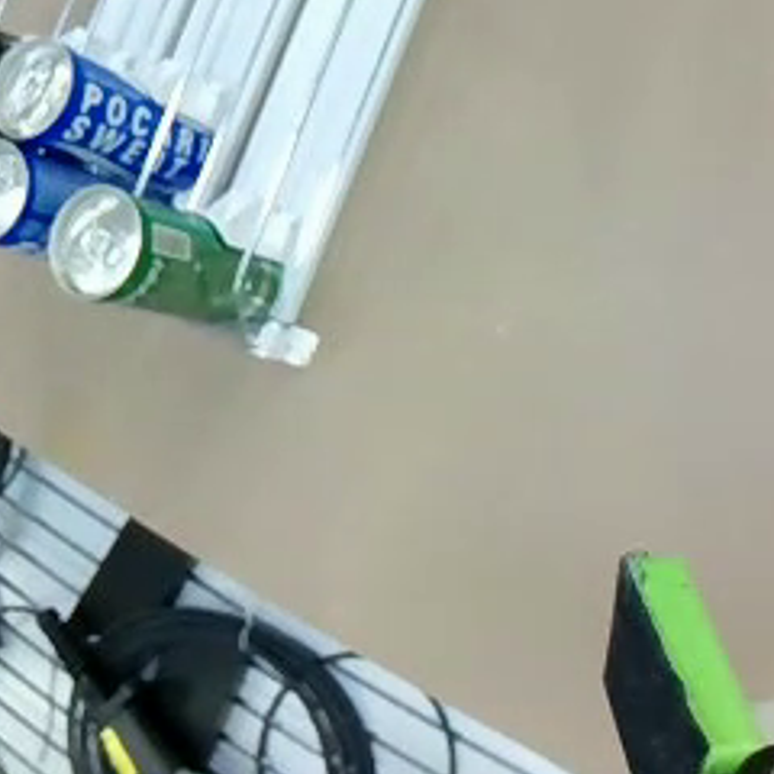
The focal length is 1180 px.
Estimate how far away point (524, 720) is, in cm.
53.0
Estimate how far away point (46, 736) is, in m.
0.823
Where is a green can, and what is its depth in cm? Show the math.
Position in the image: (117, 246)
Edges: (148, 309), (181, 211)
Size in the image = sqrt((181 - 148)^2 + (309 - 211)^2) = 103 px
Actual size: about 4.8 cm
Depth = focal length * actual size / size in the image = 1180 * 4.8 / 103 = 55.0 cm
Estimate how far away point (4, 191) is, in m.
0.549
